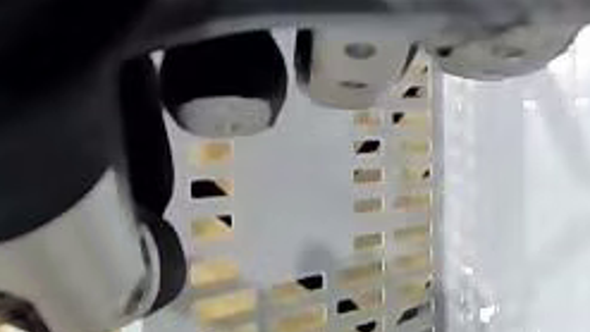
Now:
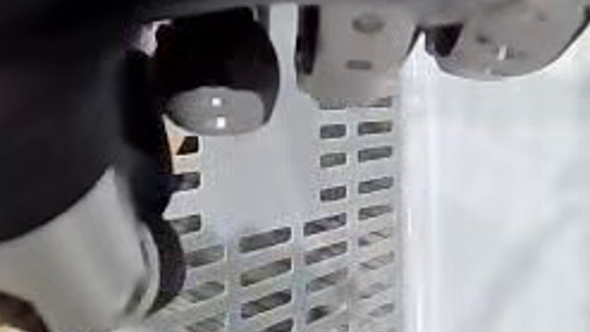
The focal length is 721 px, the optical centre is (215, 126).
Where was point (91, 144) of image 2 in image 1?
on the gripper
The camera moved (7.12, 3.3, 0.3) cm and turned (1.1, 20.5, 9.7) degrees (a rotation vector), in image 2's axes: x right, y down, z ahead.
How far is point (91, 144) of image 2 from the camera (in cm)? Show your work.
In image 1: it moves with the camera, so can't triangulate
Depth: about 7.5 cm
